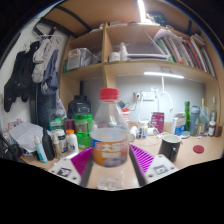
Q1. Which has more distance from the camera: the spot at pixel (x=79, y=128) or the black cup near (x=170, y=148)? Reply in plain English.
A1. The spot at pixel (x=79, y=128), by depth.

Q2. need distance the green bottle near (x=84, y=125) to the black cup near (x=170, y=148)
Reply in plain English.
A2. That's roughly 37.9 centimetres.

Q3. Tell me the distance from the camera to the green bottle near (x=84, y=125). Reply in plain English.
A3. The camera is 38.9 centimetres from the green bottle near (x=84, y=125).

